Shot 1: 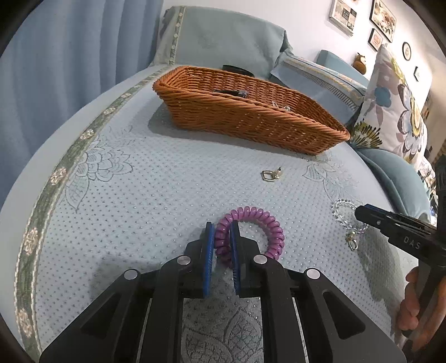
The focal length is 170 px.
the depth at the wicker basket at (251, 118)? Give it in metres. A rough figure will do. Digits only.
0.19

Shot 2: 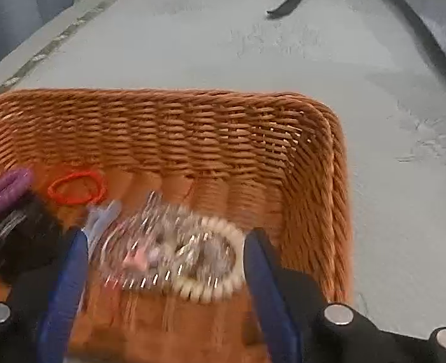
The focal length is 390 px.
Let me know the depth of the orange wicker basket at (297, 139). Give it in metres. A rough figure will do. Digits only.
0.26

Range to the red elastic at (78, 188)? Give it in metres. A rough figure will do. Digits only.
0.29

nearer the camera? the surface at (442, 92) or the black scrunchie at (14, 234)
black scrunchie at (14, 234)

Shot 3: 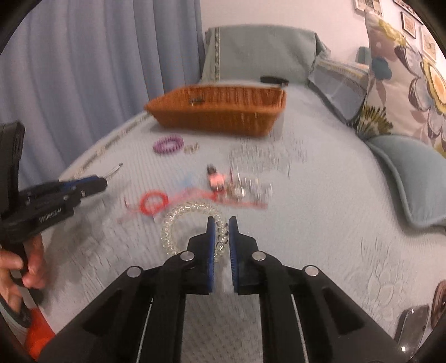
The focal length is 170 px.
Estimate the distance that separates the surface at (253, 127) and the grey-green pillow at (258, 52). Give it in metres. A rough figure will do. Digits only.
1.00

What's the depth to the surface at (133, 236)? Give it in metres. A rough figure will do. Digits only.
0.17

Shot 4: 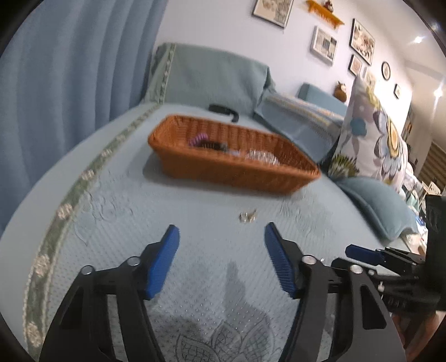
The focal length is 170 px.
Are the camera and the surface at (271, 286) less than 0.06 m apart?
no

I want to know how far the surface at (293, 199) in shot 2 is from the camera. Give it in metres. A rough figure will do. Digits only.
0.25

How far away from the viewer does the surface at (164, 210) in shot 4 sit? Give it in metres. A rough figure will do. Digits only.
0.20

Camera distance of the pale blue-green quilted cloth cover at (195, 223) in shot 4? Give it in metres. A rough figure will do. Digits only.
0.20

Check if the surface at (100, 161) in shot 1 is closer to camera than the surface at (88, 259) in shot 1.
no

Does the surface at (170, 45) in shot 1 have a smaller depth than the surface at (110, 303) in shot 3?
no

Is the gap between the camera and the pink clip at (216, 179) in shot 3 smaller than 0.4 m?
yes

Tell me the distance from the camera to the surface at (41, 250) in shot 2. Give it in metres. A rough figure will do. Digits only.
0.21

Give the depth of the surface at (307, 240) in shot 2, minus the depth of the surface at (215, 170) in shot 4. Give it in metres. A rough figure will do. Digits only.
-0.05

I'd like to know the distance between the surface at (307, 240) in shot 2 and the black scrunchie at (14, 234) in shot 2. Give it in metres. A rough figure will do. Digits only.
0.16

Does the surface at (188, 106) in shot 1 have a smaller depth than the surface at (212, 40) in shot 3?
yes

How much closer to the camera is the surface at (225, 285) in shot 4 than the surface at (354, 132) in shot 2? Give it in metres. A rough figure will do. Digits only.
0.20

